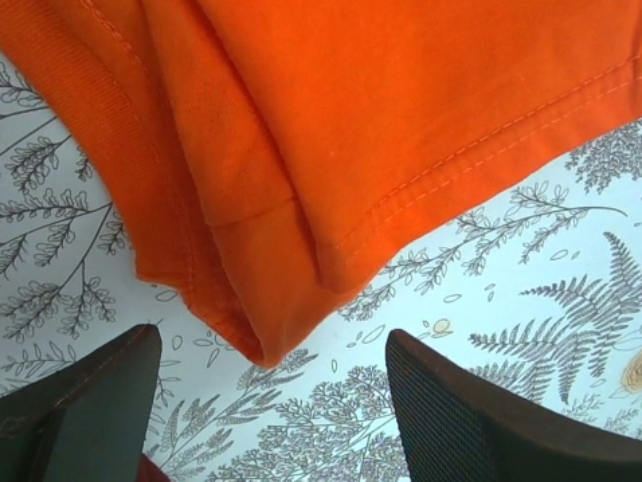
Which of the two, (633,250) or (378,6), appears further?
(633,250)

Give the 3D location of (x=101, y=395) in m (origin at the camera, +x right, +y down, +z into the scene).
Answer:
(-0.043, 0.030, 0.098)

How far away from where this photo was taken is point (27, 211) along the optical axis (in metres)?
0.143

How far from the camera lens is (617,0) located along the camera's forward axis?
151mm

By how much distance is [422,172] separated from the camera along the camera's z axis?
0.501 feet

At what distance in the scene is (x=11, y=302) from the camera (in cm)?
15.3

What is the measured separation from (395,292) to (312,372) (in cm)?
4.7

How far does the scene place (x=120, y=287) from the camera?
0.165 m

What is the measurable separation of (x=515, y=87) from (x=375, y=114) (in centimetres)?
4.3

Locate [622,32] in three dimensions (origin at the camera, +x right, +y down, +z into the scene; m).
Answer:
(0.082, -0.057, 0.155)

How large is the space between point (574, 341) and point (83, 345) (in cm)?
22.9

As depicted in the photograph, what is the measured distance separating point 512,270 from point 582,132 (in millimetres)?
79

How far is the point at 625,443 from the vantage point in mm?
74

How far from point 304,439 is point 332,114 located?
6.25 inches

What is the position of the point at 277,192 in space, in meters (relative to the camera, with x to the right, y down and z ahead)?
(-0.011, -0.012, 0.129)

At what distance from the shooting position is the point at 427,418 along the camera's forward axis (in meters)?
0.108

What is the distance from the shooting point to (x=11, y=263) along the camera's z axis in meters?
0.148

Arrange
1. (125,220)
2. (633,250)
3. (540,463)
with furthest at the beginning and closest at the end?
(633,250)
(125,220)
(540,463)

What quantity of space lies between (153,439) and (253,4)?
16.4 centimetres

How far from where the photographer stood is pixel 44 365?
16.8 cm

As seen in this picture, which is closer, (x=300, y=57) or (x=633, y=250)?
(x=300, y=57)

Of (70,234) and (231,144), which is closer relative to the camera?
(231,144)

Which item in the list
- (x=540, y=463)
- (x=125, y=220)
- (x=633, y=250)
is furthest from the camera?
(x=633, y=250)
